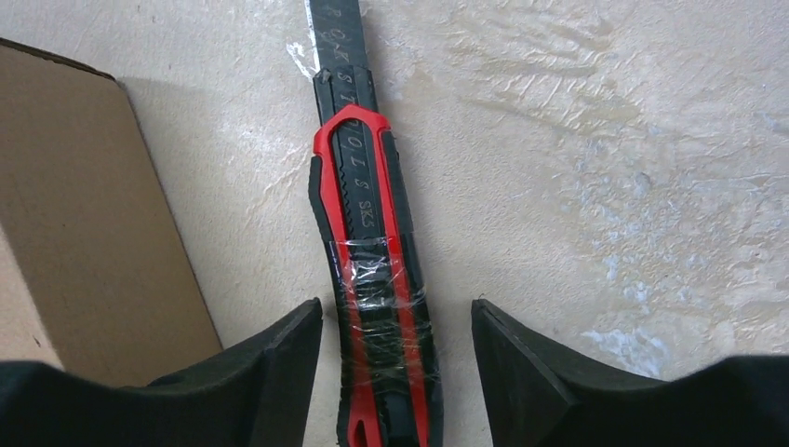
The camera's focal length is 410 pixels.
**If this photo were rotated 180 degrees, would the box at <105, 314> end up right of centre?**
yes

**For the part of the box at <105, 314> to be kept by the crop, which half of the frame should be trimmed off, left or right?**
right

